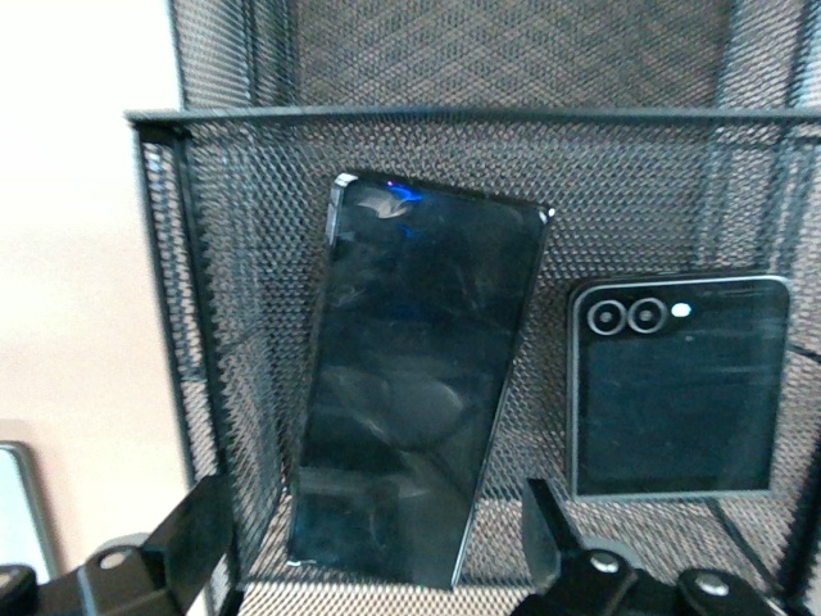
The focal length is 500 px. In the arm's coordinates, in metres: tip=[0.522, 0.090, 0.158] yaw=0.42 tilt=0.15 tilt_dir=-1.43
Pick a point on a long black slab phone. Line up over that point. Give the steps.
Long black slab phone: pixel (411, 411)
Spot straight below the gripper: (386, 452)
Gap right in the image ~ 0.010 m
Gap up in the image ~ 0.017 m
Image right, in the arm's axes = (cos(yaw), sin(yaw)) = (cos(0.42), sin(0.42)) = (0.913, 0.408)
Image up, in the arm's axes = (-sin(yaw), cos(yaw)) = (-0.408, 0.913)
Move = gap right * image right + gap up * image up = 0.010 * (0.913, 0.408) + 0.017 * (-0.408, 0.913) = (0.002, 0.020) m
New position = tip + move = (0.522, 0.090) + (0.002, 0.020) = (0.524, 0.110) m
Distance to move = sqrt(0.002**2 + 0.020**2) = 0.02010 m
Lined up to begin with (within 0.02 m)? 0.02010 >= 0.02, so no
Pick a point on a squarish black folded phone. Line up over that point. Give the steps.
Squarish black folded phone: pixel (677, 386)
Spot straight below the gripper: (386, 452)
Gap right in the image ~ 0.103 m
Gap up in the image ~ 0.029 m
Image right, in the arm's axes = (cos(yaw), sin(yaw)) = (cos(0.42), sin(0.42)) = (0.913, 0.408)
Image up, in the arm's axes = (-sin(yaw), cos(yaw)) = (-0.408, 0.913)
Move = gap right * image right + gap up * image up = 0.103 * (0.913, 0.408) + 0.029 * (-0.408, 0.913) = (0.082, 0.069) m
New position = tip + move = (0.522, 0.090) + (0.082, 0.069) = (0.604, 0.159) m
Distance to move = sqrt(0.082**2 + 0.069**2) = 0.107 m
Lined up to begin with (within 0.02 m)? 0.107 >= 0.02, so no
